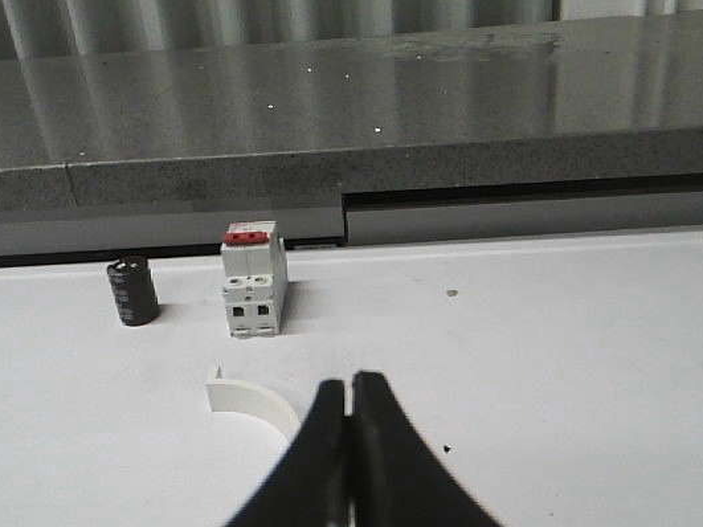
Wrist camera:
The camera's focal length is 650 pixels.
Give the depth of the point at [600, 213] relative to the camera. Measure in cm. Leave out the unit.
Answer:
58.0
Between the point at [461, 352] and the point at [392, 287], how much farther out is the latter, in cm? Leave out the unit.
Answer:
8.3
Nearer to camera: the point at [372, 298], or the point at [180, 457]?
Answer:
point at [180, 457]
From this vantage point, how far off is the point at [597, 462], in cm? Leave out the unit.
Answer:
34.8
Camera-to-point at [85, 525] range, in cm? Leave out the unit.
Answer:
33.7
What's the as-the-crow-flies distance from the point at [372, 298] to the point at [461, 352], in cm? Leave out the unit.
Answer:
9.7
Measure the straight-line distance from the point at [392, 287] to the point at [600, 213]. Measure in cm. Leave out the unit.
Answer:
20.6
